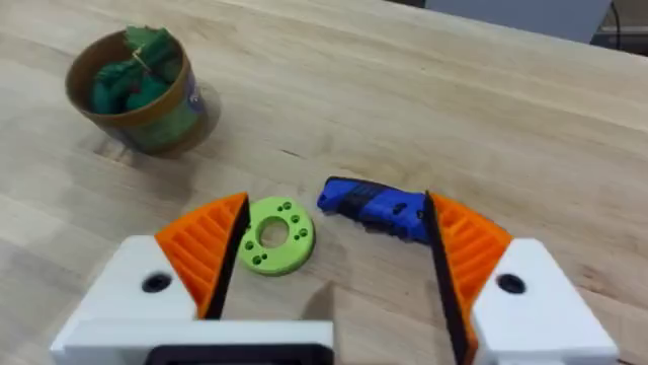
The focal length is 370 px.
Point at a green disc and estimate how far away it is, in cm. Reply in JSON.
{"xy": [277, 260], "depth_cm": 37.2}
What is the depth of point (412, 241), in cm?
38.9
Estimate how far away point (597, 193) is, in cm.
40.4
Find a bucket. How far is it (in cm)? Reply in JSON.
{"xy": [160, 128], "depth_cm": 41.5}
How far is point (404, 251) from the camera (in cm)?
38.5
